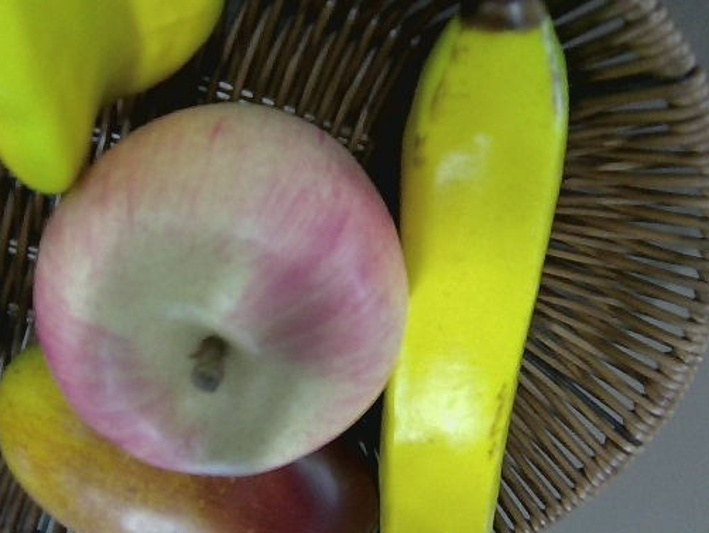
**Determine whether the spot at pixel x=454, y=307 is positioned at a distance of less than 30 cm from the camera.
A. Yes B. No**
A

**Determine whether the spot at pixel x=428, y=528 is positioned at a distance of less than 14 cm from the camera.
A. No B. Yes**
A

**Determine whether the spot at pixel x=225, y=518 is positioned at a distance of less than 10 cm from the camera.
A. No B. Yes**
A

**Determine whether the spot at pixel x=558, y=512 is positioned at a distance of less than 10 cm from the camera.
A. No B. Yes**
A

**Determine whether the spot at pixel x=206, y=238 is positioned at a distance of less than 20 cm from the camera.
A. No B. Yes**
B

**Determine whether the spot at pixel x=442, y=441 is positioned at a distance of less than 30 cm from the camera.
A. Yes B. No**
A

